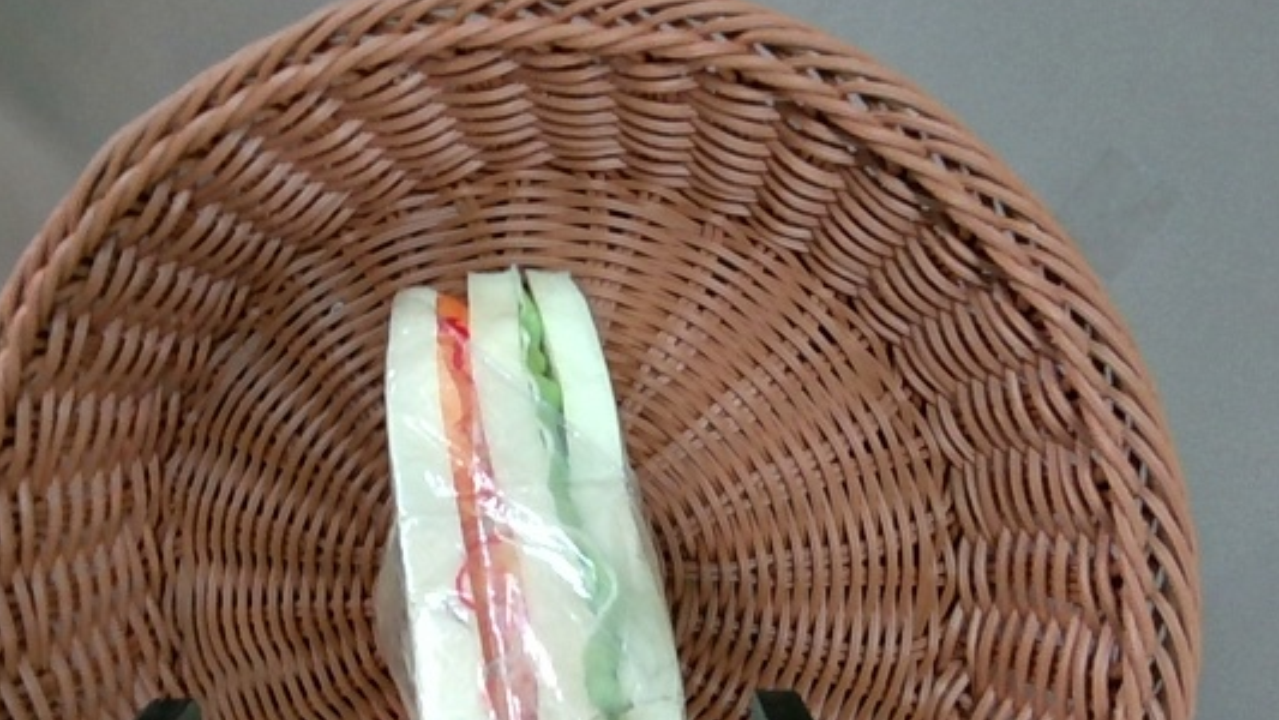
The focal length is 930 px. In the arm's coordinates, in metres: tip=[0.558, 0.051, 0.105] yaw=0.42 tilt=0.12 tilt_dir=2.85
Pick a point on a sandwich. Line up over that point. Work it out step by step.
Sandwich: at (529, 618)
Where the gripper would land: (477, 647)
Offset right in the image ≈ 0.009 m
Offset up in the image ≈ 0.004 m
Image right, in the arm's axes = (cos(yaw), sin(yaw)) = (cos(0.42), sin(0.42)) = (0.913, 0.408)
Image up, in the arm's axes = (-sin(yaw), cos(yaw)) = (-0.408, 0.913)
Move = offset right × image right + offset up × image up = 0.009 × (0.913, 0.408) + 0.004 × (-0.408, 0.913) = (0.007, 0.007) m
New position = tip + move = (0.558, 0.051) + (0.007, 0.007) = (0.565, 0.058) m
Distance to move = √(0.007² + 0.007²) = 0.010 m
Lined up already (within 0.02 m)? 0.010 < 0.02, so yes
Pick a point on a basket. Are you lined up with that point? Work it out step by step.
Basket: at (128, 402)
Where the gripper would land: (477, 647)
Offset right in the image ≈ -0.105 m
Offset up in the image ≈ 0.036 m
Image right, in the arm's axes = (cos(yaw), sin(yaw)) = (cos(0.42), sin(0.42)) = (0.913, 0.408)
Image up, in the arm's axes = (-sin(yaw), cos(yaw)) = (-0.408, 0.913)
Move = offset right × image right + offset up × image up = -0.105 × (0.913, 0.408) + 0.036 × (-0.408, 0.913) = (-0.111, -0.010) m
New position = tip + move = (0.558, 0.051) + (-0.111, -0.010) = (0.447, 0.041) m
Distance to move = √((-0.111)² + (-0.010)²) = 0.111 m
Lined up (within 0.02 m)? 0.111 ≥ 0.02, so no
